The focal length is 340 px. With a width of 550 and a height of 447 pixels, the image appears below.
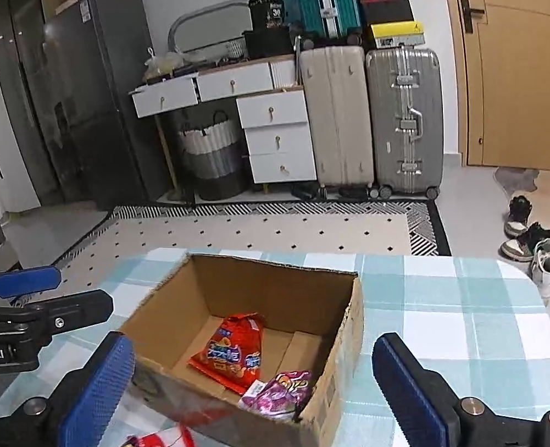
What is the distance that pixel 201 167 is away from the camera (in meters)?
1.899

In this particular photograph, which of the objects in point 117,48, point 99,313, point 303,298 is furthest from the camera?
point 117,48

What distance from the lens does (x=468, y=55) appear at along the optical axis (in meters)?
1.602

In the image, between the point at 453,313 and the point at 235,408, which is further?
the point at 453,313

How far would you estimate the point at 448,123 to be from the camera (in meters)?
1.847

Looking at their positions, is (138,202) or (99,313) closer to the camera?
(99,313)

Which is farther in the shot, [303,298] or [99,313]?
[303,298]

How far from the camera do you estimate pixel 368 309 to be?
396 millimetres

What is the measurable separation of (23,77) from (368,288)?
2.777m

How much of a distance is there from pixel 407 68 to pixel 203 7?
134.1 centimetres

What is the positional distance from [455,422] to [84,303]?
17.8cm

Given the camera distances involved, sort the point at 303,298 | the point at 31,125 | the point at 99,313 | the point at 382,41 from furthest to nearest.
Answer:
the point at 31,125
the point at 382,41
the point at 303,298
the point at 99,313

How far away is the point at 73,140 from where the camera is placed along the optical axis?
6.608ft

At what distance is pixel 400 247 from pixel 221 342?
3.602ft

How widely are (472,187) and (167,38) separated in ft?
6.902

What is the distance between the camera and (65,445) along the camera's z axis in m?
0.055

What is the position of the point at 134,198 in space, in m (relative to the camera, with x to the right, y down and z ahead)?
(-0.925, -0.174, 2.091)

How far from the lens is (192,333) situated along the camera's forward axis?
1.263 ft

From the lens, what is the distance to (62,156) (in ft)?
7.065

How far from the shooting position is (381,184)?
5.407 feet

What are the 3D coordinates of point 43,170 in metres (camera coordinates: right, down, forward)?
(-1.905, -0.479, 2.299)

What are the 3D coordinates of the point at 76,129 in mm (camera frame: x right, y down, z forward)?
(-1340, -672, 1957)

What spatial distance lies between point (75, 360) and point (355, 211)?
4.581 ft
